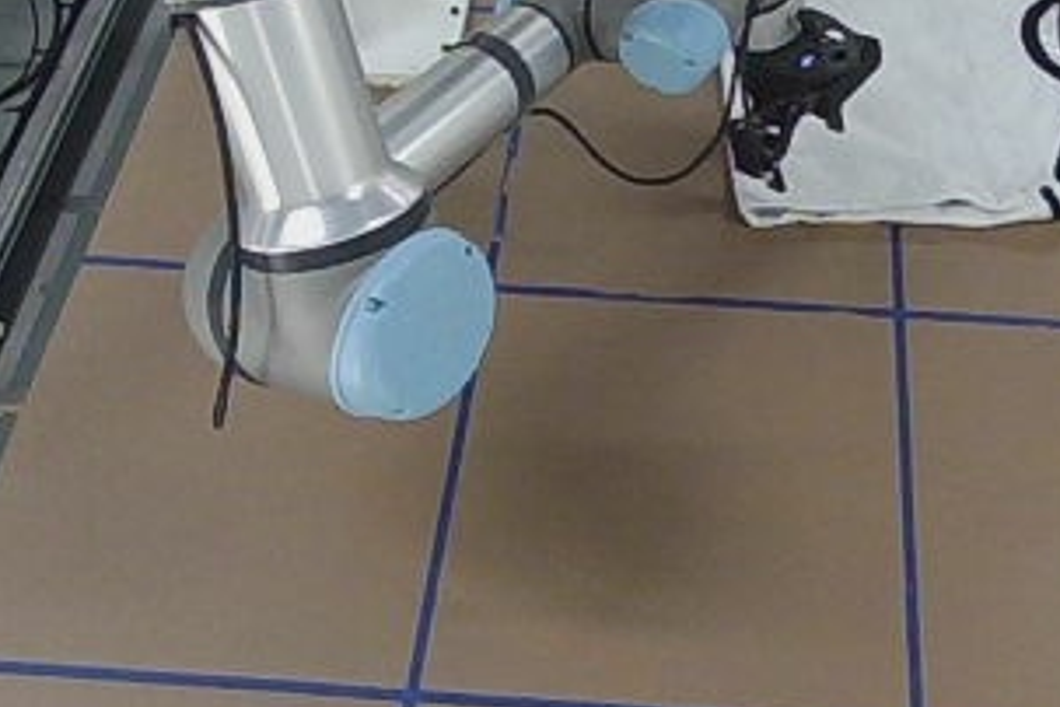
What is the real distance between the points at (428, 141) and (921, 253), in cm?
54.0
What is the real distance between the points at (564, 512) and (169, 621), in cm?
33.5
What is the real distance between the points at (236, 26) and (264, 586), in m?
0.55
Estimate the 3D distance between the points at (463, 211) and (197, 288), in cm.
51.2
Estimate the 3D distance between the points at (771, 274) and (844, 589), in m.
0.33
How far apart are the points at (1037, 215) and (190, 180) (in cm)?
86.2
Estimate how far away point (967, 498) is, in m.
1.12
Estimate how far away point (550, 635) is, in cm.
105.2
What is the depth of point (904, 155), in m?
1.32
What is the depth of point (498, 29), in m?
1.03
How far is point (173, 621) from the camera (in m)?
1.06
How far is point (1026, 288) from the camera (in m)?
1.25
